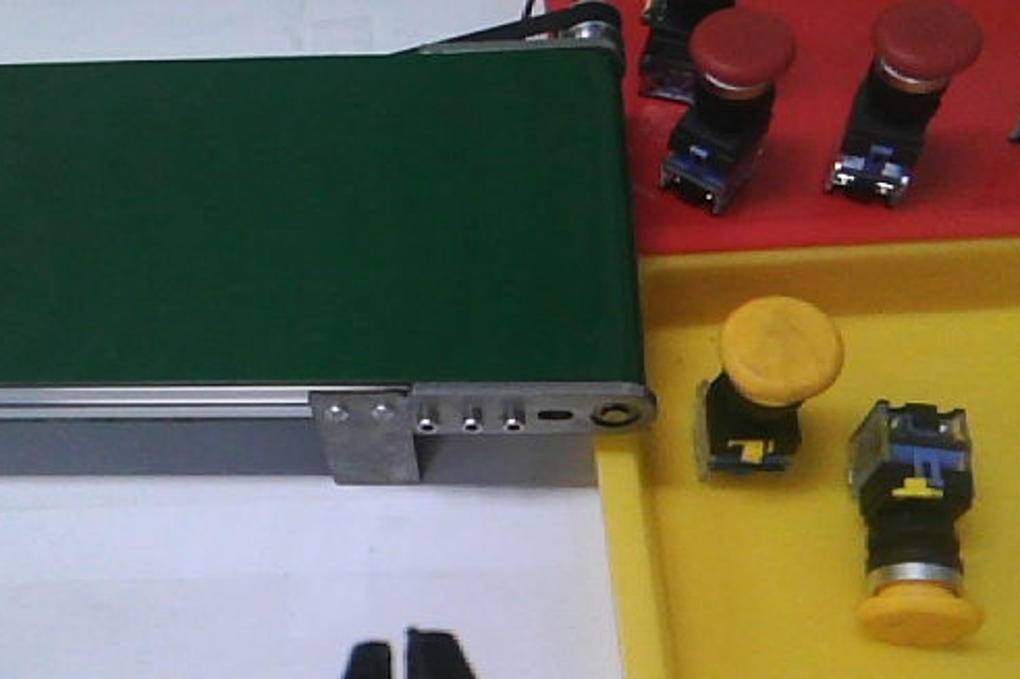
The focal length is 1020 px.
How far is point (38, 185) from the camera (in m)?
0.389
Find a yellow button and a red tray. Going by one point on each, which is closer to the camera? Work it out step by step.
Yellow button: at (780, 343), depth ≈ 32.4 cm
Red tray: at (977, 187), depth ≈ 43.6 cm
Comparison: 32.4 < 43.6
Closer: yellow button
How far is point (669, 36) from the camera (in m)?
0.443
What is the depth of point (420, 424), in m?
0.345
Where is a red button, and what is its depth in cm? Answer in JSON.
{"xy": [927, 38], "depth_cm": 37.4}
